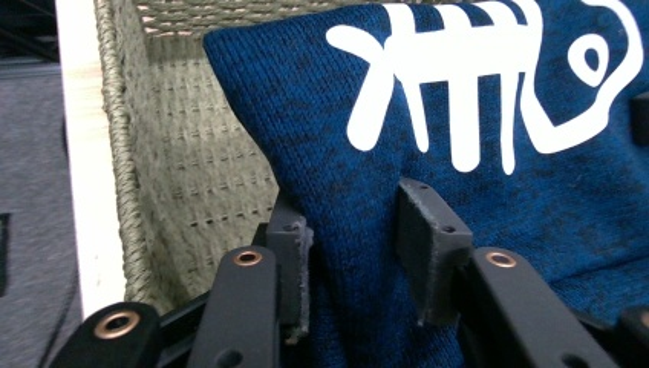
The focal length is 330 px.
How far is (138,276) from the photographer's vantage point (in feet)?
0.305

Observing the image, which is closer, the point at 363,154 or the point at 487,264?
the point at 487,264

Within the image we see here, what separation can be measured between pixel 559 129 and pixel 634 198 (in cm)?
5.3

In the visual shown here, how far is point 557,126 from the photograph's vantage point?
0.467 feet

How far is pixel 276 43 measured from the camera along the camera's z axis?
84mm

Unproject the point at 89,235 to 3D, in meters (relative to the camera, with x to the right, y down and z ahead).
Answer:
(-0.151, 0.033, 0.212)

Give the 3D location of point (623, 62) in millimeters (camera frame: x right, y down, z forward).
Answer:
(130, -53, 144)

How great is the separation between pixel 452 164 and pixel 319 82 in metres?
0.058

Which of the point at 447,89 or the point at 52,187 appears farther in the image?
the point at 52,187

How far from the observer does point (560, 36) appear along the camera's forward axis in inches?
5.49

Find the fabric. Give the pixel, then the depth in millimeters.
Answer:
[459,98], 113 millimeters

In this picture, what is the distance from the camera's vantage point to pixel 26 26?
3.244 feet

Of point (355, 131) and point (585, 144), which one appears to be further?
point (585, 144)

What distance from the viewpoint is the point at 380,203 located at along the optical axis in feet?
0.300

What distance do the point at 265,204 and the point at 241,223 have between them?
0.022 meters

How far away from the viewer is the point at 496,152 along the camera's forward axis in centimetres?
12.6

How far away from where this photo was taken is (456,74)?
11.1 cm

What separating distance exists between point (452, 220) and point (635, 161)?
0.452 ft
